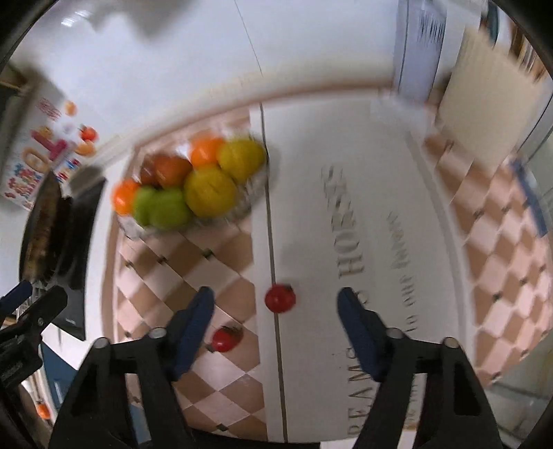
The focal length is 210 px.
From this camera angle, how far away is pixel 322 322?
0.22m

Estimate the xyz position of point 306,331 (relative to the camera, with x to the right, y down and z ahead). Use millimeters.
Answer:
(35, 109, 221)

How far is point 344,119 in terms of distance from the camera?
1.002 feet

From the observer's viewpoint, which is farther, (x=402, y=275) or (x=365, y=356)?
(x=402, y=275)

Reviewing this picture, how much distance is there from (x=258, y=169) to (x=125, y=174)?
36.8cm

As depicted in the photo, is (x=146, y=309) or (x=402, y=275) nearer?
(x=402, y=275)

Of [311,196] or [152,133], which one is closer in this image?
[311,196]

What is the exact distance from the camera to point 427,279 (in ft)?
0.68

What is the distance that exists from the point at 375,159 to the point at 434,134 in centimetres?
14.6

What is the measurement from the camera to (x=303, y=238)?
257 millimetres

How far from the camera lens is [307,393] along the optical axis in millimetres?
195

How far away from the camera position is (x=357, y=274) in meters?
0.23

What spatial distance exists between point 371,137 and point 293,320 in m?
0.29

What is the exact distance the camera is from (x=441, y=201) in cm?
22.9

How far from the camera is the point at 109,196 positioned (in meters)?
0.39

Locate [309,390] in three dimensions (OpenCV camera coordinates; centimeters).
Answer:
(3.9, 18.0, 19.6)

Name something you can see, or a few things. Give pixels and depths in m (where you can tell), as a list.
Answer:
- cream utensil holder (484,96)
- spray can (421,45)
- bowl (241,207): 0.261 m

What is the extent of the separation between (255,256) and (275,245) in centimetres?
2.8
